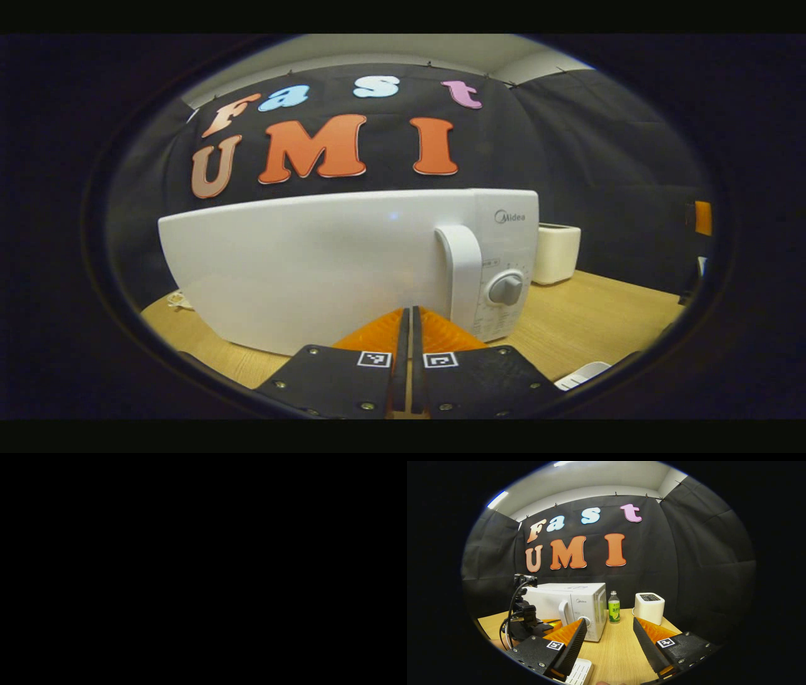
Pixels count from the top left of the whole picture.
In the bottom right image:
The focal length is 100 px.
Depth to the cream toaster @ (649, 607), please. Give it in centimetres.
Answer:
Depth: 36.0 cm.
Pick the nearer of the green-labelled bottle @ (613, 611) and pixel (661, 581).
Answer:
The green-labelled bottle @ (613, 611) is nearer.
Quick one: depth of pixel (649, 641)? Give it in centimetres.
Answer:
About 7.4 cm.
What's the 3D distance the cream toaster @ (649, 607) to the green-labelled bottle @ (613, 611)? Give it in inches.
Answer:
The distance is about 7.5 in.
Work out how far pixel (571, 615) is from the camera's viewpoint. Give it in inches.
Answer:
The depth is 11.5 in.
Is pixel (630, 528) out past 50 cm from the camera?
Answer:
yep
